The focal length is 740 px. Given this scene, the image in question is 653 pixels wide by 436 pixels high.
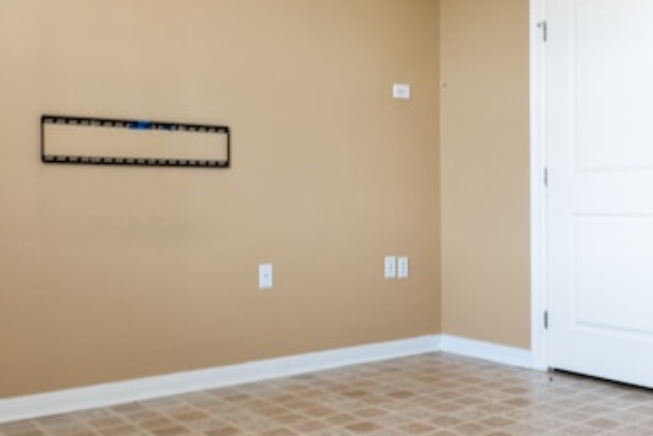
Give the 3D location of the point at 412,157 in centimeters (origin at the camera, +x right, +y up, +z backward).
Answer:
(52, 36, -440)

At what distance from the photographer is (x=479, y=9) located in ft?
13.9

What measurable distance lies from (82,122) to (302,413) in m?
1.59

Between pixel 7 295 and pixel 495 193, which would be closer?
pixel 7 295

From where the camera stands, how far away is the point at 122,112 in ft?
11.3

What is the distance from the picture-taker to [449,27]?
175 inches

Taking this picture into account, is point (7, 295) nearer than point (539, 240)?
Yes

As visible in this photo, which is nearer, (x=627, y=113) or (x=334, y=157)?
(x=627, y=113)

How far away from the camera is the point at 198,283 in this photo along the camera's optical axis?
144 inches

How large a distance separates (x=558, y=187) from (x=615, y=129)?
0.45m

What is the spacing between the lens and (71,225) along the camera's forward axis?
3.33 meters

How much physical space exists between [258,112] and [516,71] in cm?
143

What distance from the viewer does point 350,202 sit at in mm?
4158

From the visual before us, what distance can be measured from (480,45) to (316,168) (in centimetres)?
121

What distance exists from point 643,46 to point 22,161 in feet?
9.21

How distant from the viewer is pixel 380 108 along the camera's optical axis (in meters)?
4.27

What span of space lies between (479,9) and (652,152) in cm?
144

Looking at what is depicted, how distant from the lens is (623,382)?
3.46 metres

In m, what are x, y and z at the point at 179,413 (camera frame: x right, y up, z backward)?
(-0.62, -0.83, -3.24)

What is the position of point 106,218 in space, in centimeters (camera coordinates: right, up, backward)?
(-97, 0, -341)

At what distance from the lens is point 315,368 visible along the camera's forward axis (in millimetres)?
3994
